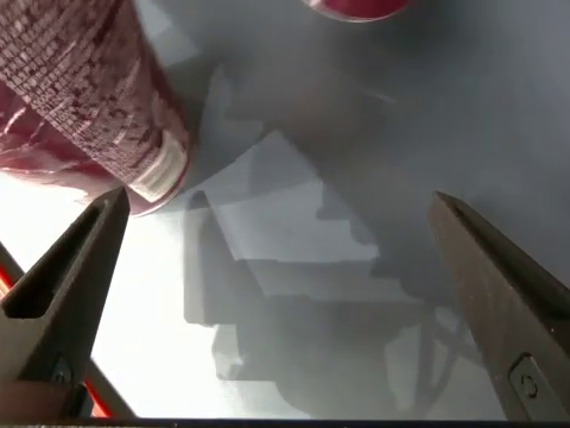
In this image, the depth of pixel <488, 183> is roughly 0.20 meters.
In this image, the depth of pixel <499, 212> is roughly 0.20 meters.
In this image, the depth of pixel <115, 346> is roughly 0.17 meters.
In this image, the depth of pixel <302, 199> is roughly 0.19 meters.
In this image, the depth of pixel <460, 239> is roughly 0.11 meters.
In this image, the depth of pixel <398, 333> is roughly 0.19 meters.
